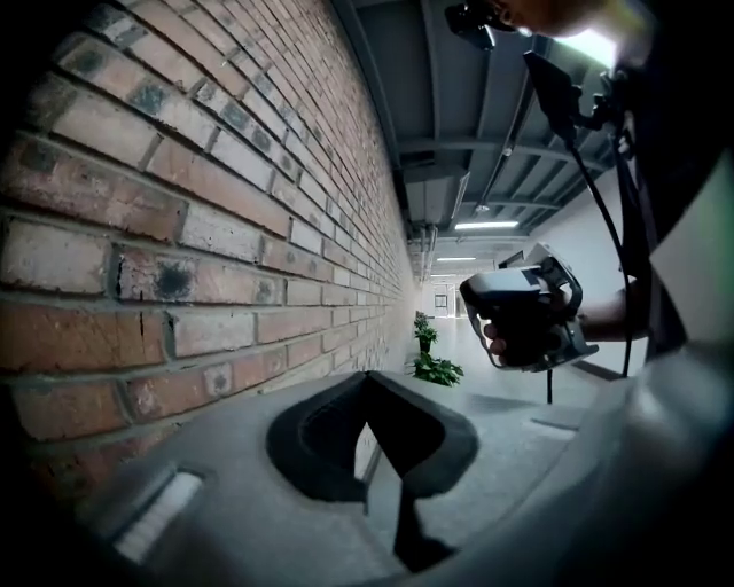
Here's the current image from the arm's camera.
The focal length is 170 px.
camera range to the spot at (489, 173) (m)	1.825
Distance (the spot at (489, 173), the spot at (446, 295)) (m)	3.537
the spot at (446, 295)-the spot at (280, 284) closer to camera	spot at (280, 284)
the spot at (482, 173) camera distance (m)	1.867
